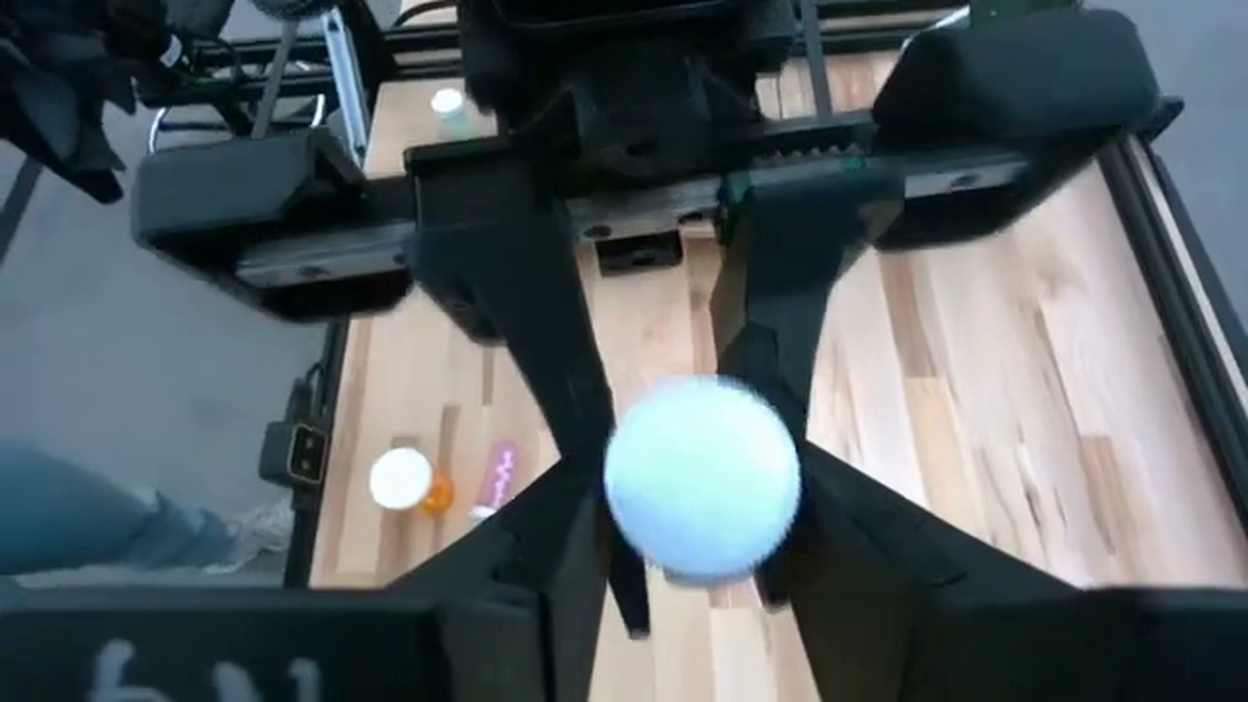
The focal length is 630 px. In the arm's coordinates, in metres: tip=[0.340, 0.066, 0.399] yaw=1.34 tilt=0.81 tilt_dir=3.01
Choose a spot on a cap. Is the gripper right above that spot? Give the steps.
Cap: pixel (704, 478)
Where the gripper would land: (693, 463)
Gap right in the picture ≈ 0.001 m
Gap up in the picture ≈ -0.009 m
Picture right, in the arm's axes = (cos(yaw), sin(yaw)) = (cos(1.34), sin(1.34)) = (0.229, 0.973)
Picture up, in the arm's axes = (-sin(yaw), cos(yaw)) = (-0.973, 0.229)
Move = gap right · picture right + gap up · picture up = 0.001 · (0.229, 0.973) + (-0.009) · (-0.973, 0.229) = (0.009, -0.001) m
New position = tip + move = (0.340, 0.066) + (0.009, -0.001) = (0.349, 0.065) m
Distance to move = √(0.009² + (-0.001)²) = 0.009 m
Lined up (within 0.02 m)? 0.009 < 0.02, so yes
